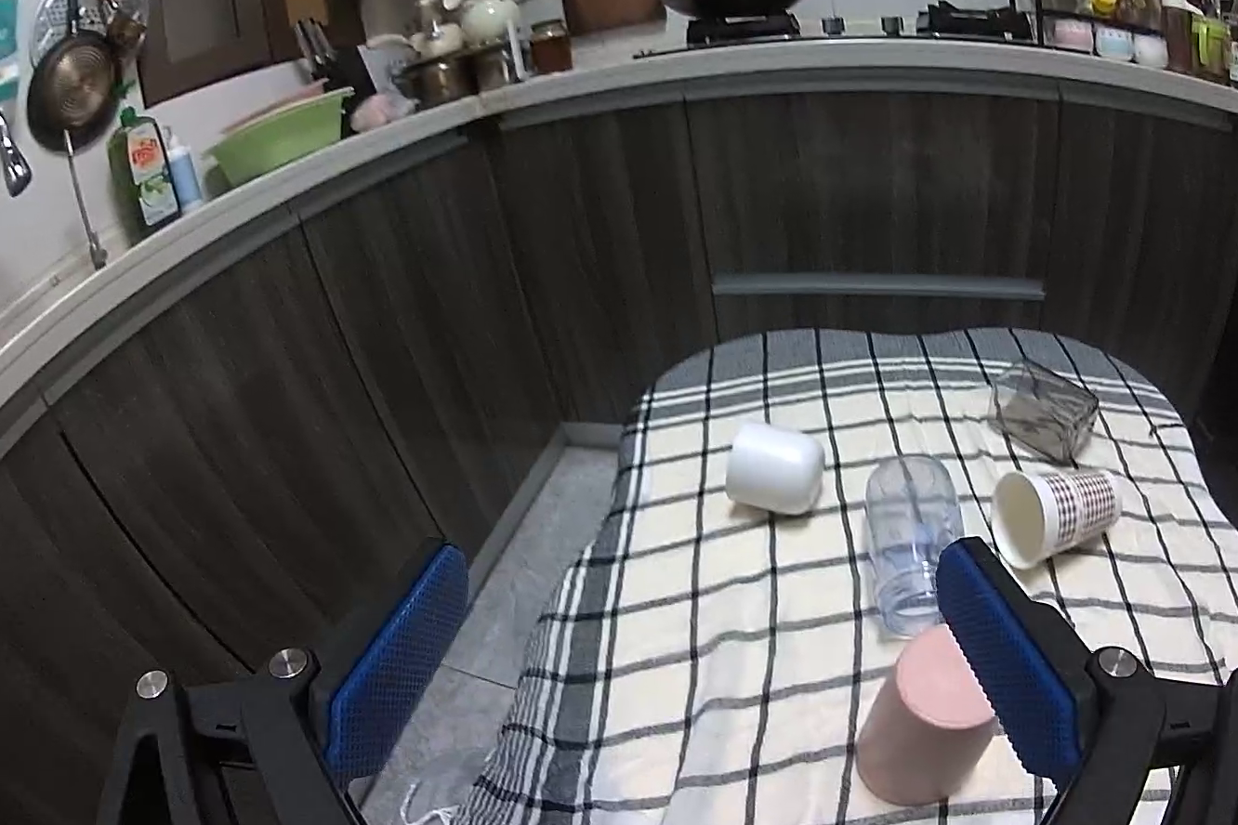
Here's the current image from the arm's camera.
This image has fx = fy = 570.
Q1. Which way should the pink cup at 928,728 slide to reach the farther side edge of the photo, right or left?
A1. left

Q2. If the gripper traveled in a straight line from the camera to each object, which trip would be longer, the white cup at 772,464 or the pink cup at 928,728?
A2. the white cup

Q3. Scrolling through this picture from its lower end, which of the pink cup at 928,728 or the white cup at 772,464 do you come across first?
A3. the pink cup

